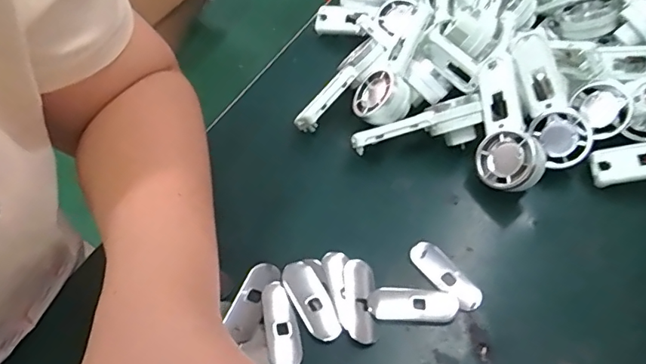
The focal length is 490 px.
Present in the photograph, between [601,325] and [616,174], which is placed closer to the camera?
[601,325]

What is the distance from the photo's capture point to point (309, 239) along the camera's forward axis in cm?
30.9

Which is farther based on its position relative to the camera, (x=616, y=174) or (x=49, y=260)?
(x=616, y=174)

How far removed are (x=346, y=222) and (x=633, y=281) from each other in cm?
17.9

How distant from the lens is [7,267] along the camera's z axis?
0.690ft

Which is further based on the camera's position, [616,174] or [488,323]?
[616,174]

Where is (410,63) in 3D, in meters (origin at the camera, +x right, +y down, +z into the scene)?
(0.065, -0.088, 0.360)

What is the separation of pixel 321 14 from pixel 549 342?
317 millimetres

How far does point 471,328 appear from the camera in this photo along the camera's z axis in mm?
275

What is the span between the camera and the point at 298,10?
5.466ft

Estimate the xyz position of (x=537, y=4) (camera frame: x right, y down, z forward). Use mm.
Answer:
(175, -145, 396)

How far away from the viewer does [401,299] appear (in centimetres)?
28.1

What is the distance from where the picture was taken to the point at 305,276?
0.958 ft

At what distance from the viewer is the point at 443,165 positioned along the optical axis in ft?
1.159

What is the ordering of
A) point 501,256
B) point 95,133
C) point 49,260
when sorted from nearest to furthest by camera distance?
point 49,260 → point 95,133 → point 501,256

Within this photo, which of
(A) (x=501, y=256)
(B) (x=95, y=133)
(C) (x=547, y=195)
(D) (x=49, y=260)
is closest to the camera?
(D) (x=49, y=260)

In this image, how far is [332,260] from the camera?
0.298 m

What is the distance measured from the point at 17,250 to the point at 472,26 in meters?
0.330

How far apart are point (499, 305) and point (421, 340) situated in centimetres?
5.3

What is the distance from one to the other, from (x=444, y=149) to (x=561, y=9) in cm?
15.4

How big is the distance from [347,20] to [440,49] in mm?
101

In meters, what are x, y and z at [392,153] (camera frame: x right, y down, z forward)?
(0.051, -0.021, 0.358)

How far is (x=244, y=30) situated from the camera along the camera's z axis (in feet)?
5.295
